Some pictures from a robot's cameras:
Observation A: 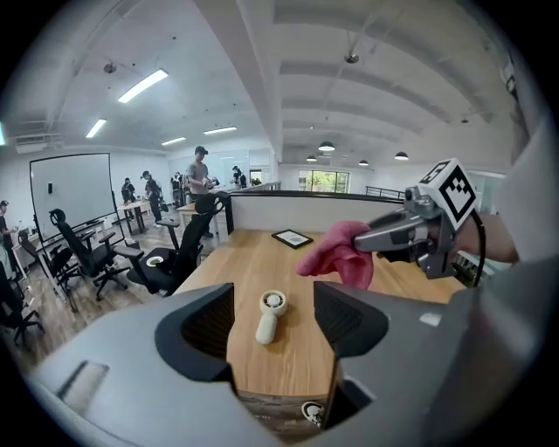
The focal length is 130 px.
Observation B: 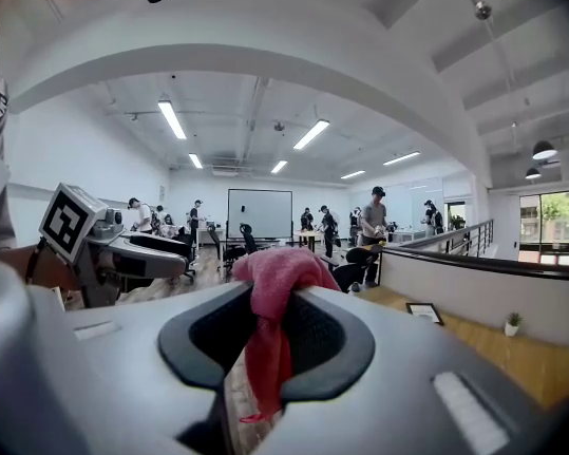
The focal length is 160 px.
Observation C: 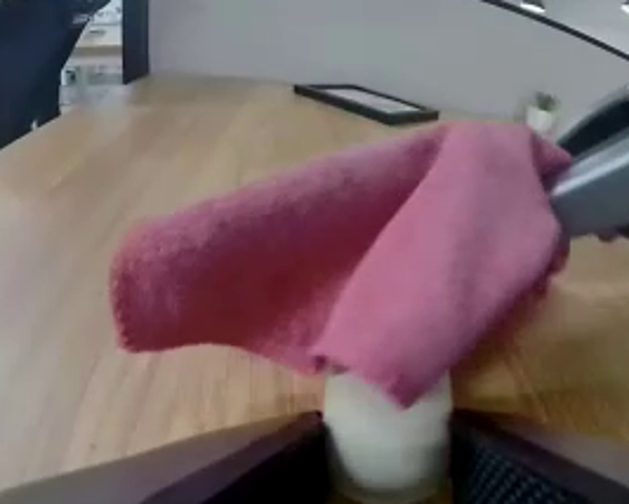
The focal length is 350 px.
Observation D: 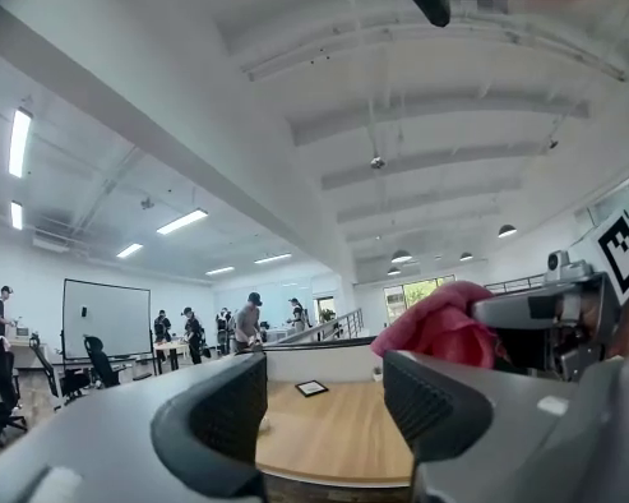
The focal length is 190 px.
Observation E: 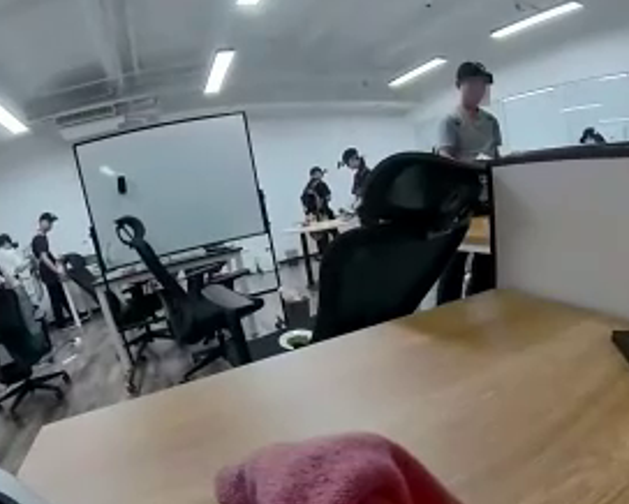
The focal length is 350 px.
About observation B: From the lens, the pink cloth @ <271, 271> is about 9.9 centimetres away.
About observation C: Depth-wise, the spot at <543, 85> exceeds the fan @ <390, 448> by 55.6 centimetres.
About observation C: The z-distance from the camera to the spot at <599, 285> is 19.6 centimetres.
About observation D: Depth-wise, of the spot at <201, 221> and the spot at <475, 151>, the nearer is the spot at <475, 151>.
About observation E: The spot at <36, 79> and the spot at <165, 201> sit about 352.2 centimetres from each other.
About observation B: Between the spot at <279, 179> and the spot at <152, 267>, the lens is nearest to the spot at <152, 267>.
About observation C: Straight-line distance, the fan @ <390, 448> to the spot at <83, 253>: 18.3 centimetres.
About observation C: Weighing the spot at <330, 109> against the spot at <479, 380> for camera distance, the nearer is the spot at <479, 380>.
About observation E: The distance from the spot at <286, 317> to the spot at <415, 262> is 187.1 centimetres.
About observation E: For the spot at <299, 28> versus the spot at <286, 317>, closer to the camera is the spot at <286, 317>.
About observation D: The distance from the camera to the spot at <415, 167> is 351.1 centimetres.
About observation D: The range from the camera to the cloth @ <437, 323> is 14.8 centimetres.
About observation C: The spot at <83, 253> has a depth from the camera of 18.6 centimetres.
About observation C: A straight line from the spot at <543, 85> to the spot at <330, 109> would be 53.2 centimetres long.
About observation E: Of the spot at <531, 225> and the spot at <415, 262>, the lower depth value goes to the spot at <531, 225>.
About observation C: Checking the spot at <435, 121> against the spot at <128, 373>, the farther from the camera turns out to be the spot at <435, 121>.
